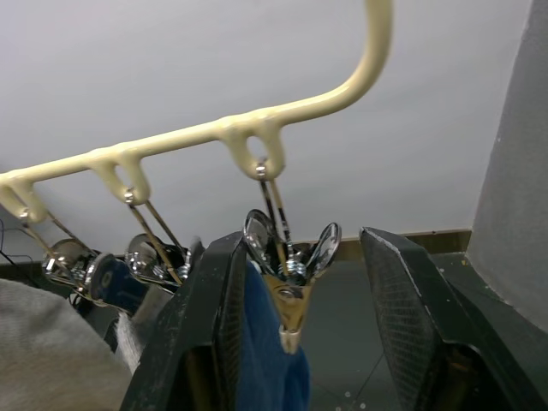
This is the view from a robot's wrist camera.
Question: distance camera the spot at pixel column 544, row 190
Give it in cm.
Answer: Roughly 69.7 centimeters

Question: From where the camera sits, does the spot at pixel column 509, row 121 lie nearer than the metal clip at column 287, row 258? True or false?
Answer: False

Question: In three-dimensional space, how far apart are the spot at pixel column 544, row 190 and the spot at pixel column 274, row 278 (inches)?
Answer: Roughly 32.3 inches

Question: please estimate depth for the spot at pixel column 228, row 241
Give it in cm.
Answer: Roughly 9.4 centimeters

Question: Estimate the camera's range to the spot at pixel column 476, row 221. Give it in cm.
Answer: Roughly 98.1 centimeters

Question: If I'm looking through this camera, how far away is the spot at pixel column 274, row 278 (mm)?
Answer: Roughly 116 millimeters

